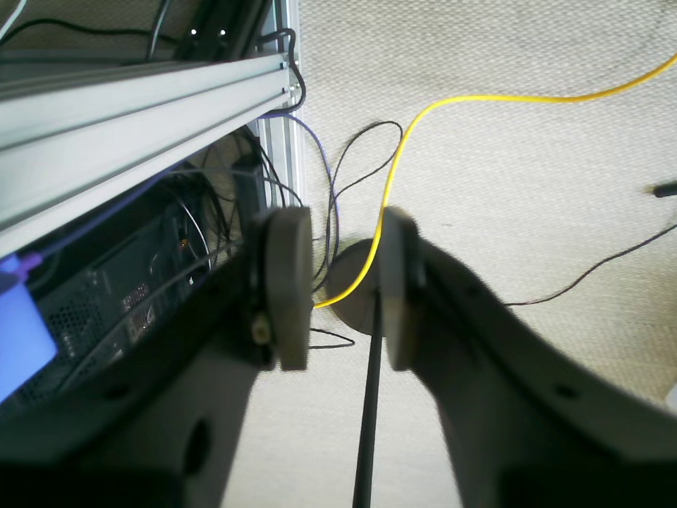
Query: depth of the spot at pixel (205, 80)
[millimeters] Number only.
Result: 328
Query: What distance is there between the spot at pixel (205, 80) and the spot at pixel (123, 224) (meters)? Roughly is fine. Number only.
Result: 0.36
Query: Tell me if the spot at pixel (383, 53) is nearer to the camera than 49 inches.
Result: Yes.
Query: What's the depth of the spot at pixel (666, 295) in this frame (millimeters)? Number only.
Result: 703
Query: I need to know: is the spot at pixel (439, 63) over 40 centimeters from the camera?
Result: Yes.
